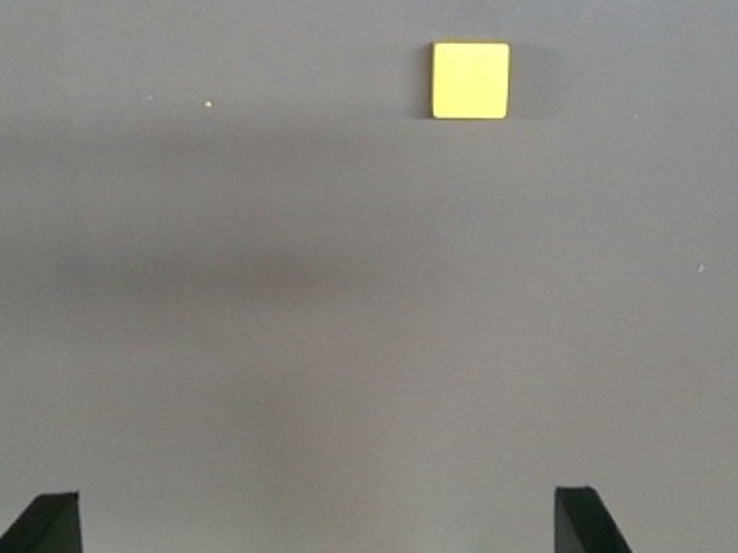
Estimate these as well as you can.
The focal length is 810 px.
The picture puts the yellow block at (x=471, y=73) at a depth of 21.4 in.
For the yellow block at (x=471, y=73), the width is 2.0 in.
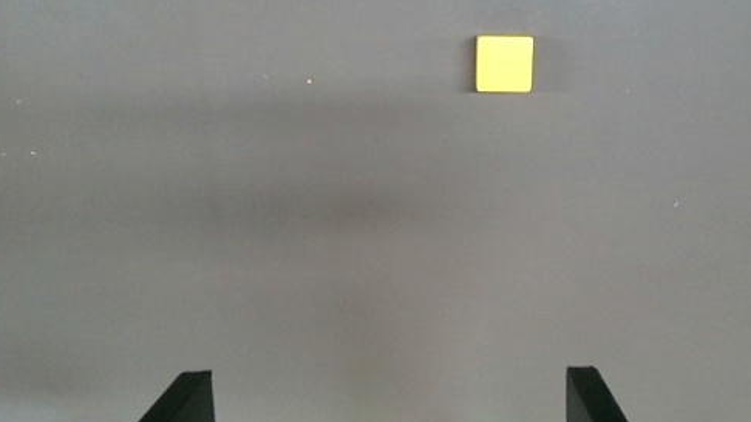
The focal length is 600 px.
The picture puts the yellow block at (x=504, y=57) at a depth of 21.4 in.
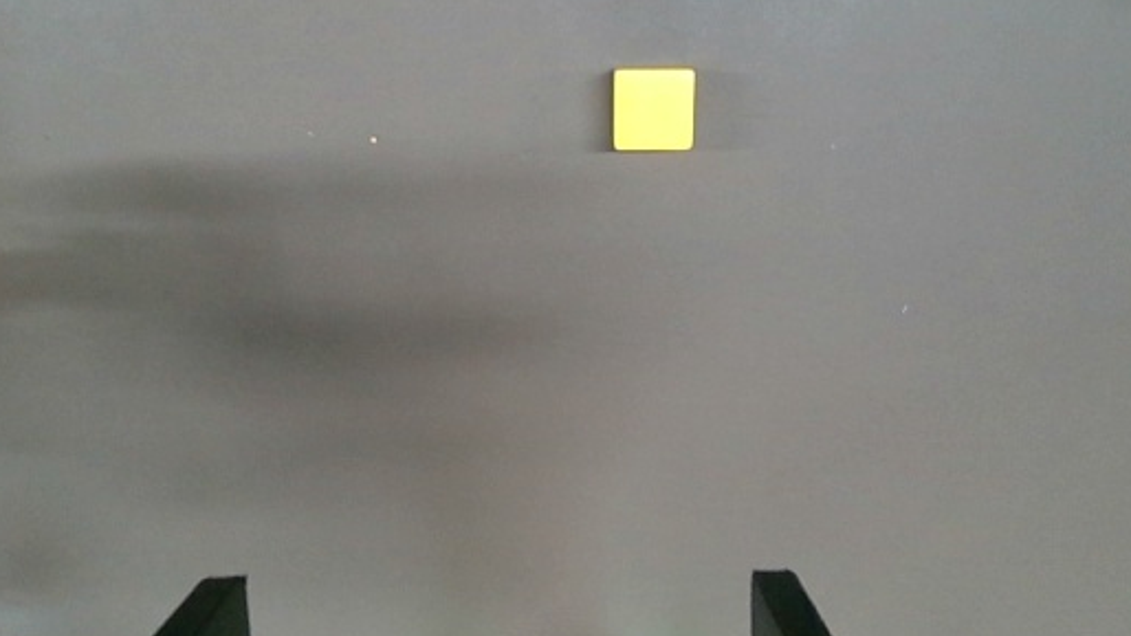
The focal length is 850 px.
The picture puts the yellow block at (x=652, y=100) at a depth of 21.0 in.
